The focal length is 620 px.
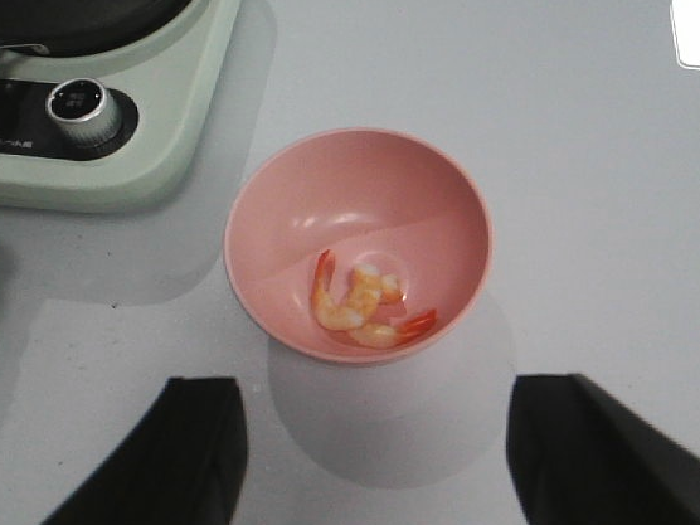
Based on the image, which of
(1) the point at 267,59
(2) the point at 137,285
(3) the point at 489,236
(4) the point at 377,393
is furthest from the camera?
(1) the point at 267,59

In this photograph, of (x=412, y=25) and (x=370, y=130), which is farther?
(x=412, y=25)

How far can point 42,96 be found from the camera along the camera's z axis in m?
0.355

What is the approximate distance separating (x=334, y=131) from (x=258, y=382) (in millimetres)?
142

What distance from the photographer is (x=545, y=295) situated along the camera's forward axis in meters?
0.353

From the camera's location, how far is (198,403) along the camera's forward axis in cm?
10.4

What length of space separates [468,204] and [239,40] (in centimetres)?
23.4

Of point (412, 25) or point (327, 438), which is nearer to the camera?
point (327, 438)

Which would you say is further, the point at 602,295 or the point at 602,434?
the point at 602,295

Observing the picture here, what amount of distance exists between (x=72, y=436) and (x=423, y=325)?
0.625 ft

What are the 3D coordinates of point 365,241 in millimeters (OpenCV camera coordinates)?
(9, -13, 361)

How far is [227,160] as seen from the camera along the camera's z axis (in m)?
0.405

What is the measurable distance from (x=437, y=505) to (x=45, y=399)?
0.212 metres

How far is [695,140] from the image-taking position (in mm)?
398

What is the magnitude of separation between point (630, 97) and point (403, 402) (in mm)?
261

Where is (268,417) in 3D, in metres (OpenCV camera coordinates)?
(-0.043, 0.081, 0.329)

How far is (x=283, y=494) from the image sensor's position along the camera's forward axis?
0.311m

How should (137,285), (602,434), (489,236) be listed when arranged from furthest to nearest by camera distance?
(137,285), (489,236), (602,434)

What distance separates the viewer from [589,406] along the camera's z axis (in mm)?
100

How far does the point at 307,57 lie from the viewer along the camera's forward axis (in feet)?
1.457

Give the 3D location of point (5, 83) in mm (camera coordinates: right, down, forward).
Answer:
(-196, -102, 360)

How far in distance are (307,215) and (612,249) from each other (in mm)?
180

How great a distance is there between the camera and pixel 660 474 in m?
0.080
